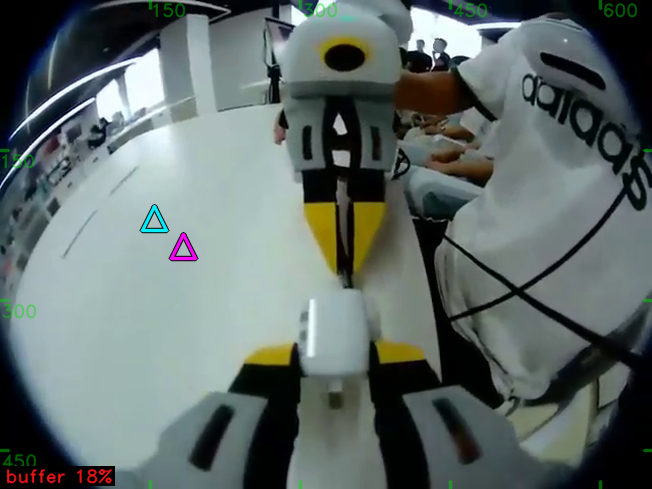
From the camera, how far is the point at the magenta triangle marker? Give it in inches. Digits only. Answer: 7.0
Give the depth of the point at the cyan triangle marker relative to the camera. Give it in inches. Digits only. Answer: 8.2
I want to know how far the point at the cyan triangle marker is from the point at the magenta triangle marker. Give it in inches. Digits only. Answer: 3.7
